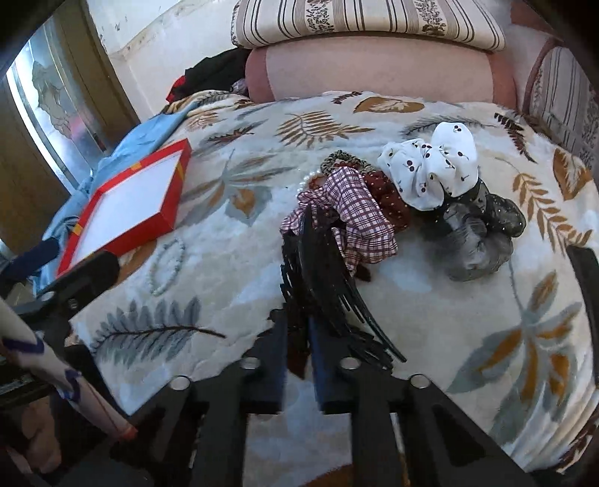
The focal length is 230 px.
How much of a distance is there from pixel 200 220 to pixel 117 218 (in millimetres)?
203

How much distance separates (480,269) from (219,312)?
0.20 meters

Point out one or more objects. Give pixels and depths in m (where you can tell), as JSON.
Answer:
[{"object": "dark phone", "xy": [586, 284]}, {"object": "leaf-print blanket", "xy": [430, 299], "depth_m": 0.139}, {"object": "black hair clip", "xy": [318, 277], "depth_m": 0.117}, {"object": "plaid scrunchie", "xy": [351, 214], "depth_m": 0.144}, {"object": "white scrunchie", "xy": [430, 168], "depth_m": 0.115}, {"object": "dark red scrunchie", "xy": [389, 204], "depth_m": 0.160}]

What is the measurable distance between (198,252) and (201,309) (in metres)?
0.07

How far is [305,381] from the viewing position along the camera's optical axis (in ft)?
0.42

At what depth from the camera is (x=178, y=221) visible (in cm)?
25.6

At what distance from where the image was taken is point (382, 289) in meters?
0.15

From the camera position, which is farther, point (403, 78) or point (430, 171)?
point (403, 78)

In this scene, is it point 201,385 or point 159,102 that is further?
point 159,102

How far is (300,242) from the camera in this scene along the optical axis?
0.12 metres

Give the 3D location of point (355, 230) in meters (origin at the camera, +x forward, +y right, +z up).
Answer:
(0.145, 0.038, 0.018)

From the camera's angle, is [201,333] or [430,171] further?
[201,333]

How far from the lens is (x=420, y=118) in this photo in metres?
0.30

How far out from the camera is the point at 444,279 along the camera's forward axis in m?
0.14

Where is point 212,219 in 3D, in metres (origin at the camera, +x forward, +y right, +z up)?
(0.243, -0.094, 0.043)

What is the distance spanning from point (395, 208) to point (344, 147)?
16.4cm

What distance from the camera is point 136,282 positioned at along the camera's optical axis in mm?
207

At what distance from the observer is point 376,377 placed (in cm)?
7.0
